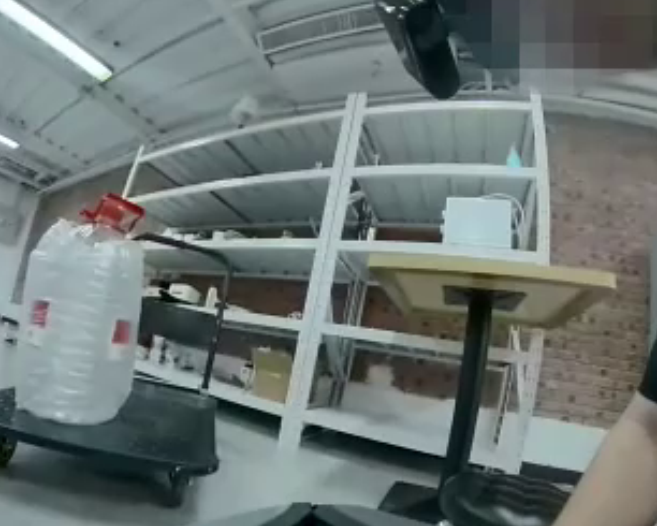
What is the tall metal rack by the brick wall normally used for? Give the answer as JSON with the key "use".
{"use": "storing things on shelves"}
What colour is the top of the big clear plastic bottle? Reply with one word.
Red
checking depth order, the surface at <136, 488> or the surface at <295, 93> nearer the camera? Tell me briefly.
That's the surface at <136, 488>.
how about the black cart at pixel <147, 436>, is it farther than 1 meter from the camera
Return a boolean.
false
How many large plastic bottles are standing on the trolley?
There is one large plastic bottle on the trolley.
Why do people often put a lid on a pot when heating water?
To make it boil faster
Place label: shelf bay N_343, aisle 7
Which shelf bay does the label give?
Shelf bay N_343
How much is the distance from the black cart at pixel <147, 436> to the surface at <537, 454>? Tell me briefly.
I'd say 1.95 meters.
